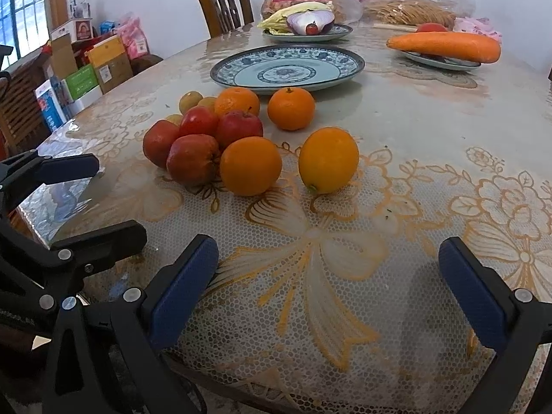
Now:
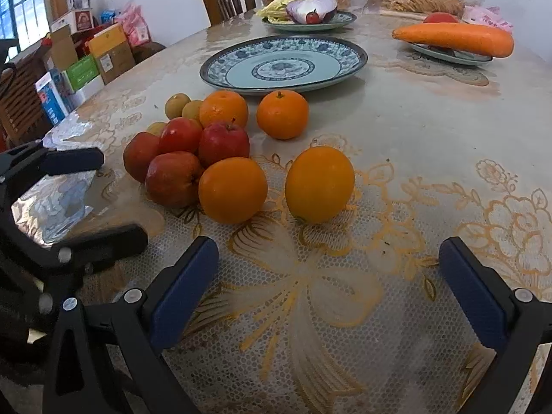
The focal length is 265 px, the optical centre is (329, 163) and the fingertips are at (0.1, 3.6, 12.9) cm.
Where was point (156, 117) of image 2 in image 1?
[167, 115]
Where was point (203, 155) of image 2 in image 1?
[220, 139]
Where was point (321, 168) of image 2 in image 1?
[329, 142]
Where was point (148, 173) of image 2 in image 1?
[170, 153]
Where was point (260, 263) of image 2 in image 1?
[275, 228]
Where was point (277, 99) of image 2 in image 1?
[286, 93]
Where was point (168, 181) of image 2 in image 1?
[190, 157]
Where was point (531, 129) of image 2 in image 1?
[517, 123]
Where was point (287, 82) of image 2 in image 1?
[292, 83]
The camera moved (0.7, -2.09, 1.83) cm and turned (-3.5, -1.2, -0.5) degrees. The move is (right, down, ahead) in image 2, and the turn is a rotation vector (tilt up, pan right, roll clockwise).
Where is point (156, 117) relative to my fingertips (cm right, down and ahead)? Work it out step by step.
Match in image 1: (167, 115)
Lens distortion: significant, but it mostly cancels in the depth
With the camera's turn undone = (167, 115) rotated by (3.5, 1.2, 0.5) degrees = (173, 97)
Parallax in y = 97 - 117 = -20 px
Pixels from centre = 97 - 163 = -66 px
Depth = (focal length * move down - pixels from centre * move ahead) / parallax = (265 * (-2.09) - (-66) * 1.83) / (-20) = (-553.85 - (-120.78)) / (-20) = -433.07 / (-20) = 21.7 cm
Right of the camera: about -17.0 cm
Down from the camera: about -4.4 cm
From the fingertips = (right, down, depth) - fingertips = (-17.0, -4.4, 21.7) - (0.1, 3.6, 12.9) = (-17.1, -8.0, 8.8) cm
Between the fingers? no
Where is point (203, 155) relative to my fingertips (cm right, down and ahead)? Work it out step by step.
Match in image 1: (220, 139)
Lens distortion: small
With the camera's turn undone = (220, 139) rotated by (3.5, 1.2, 0.5) degrees = (226, 122)
Parallax in y = 122 - 155 = -33 px
Pixels from centre = 122 - 163 = -41 px
Depth = (focal length * move down - pixels from centre * move ahead) / parallax = (265 * (-2.09) - (-41) * 1.83) / (-33) = (-553.85 - (-75.03)) / (-33) = -478.82 / (-33) = 14.5 cm
Right of the camera: about -7.5 cm
Down from the camera: about -0.4 cm
From the fingertips = (right, down, depth) - fingertips = (-7.5, -0.4, 14.5) - (0.1, 3.6, 12.9) = (-7.6, -4.0, 1.6) cm
Between the fingers? no
